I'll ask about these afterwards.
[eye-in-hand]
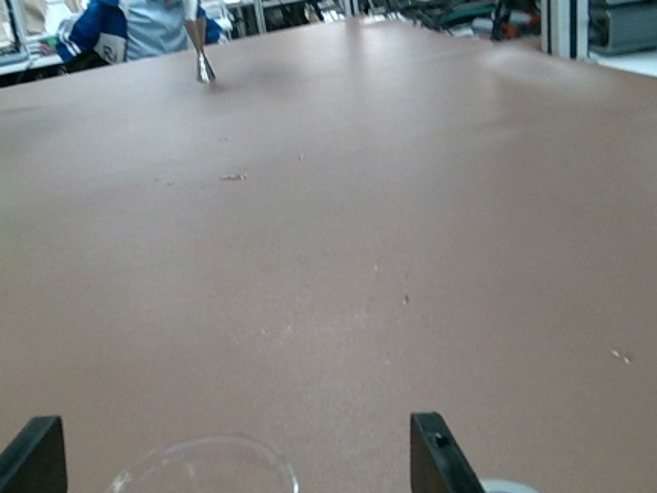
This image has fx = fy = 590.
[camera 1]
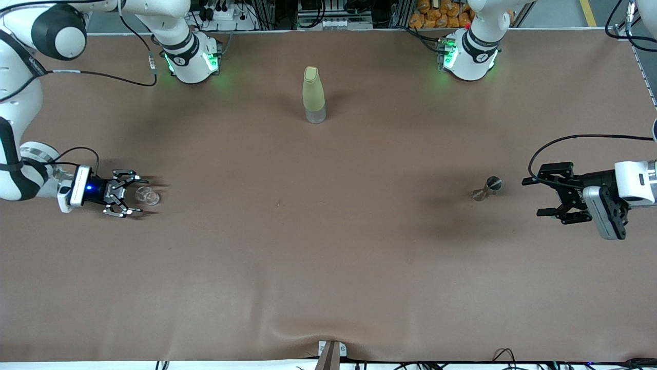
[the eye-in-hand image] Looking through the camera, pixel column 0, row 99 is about 141 centimetres away.
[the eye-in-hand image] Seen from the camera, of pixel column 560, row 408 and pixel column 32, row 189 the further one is pixel column 32, row 189.
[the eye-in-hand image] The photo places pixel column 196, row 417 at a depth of 26 centimetres.
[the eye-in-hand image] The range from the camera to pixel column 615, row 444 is 22 centimetres.
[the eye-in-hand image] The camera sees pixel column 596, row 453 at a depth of 22 centimetres.
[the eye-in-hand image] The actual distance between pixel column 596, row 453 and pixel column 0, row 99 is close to 158 centimetres.
